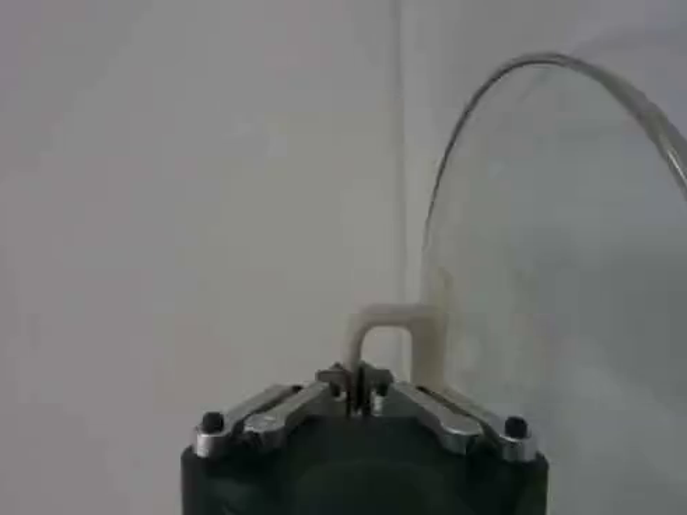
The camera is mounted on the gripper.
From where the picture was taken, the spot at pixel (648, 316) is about 19.5 cm away.
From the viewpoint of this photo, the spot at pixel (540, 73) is 25.7 cm away.
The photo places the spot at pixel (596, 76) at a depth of 20.3 cm.
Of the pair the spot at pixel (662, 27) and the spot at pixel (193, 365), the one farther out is the spot at pixel (193, 365).
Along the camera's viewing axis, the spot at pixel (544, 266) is 27.0 cm out.
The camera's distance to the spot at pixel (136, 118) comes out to 48.4 cm.
